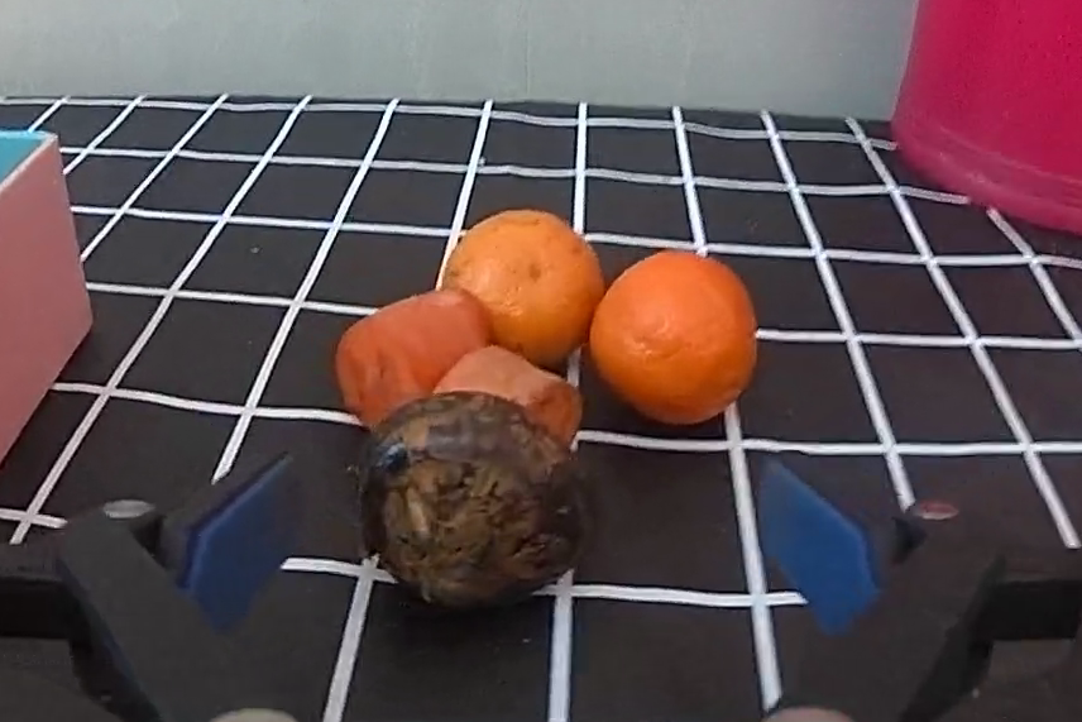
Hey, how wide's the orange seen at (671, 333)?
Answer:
0.037 m
